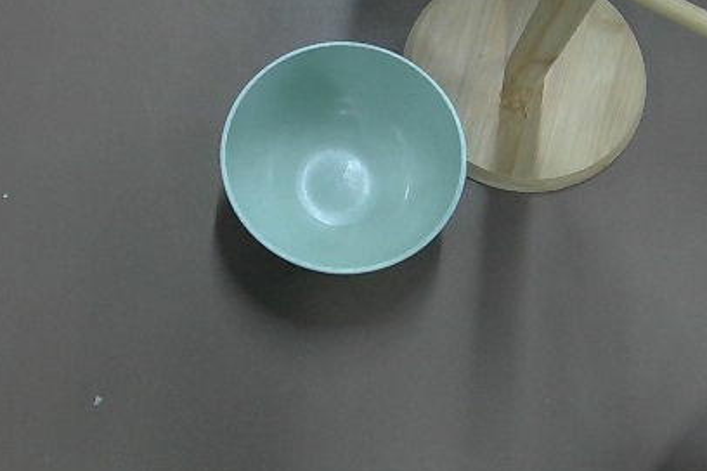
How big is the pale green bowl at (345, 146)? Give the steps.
True size ≈ 13.2 cm
Edge pixels: (259, 73), (426, 241)
Apparent size = √((426 − 259)² + (241 − 73)²) = 237 px
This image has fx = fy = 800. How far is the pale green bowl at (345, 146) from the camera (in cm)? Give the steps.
Depth = focal length × true size / apparent size = 800 × 13.2 / 237 = 44.6 cm
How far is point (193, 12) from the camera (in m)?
0.528
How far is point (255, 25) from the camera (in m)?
0.524
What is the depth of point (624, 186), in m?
0.487
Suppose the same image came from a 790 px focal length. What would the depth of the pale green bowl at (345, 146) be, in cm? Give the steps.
Depth = focal length × true size / apparent size = 790 × 13.2 / 237 = 44.0 cm
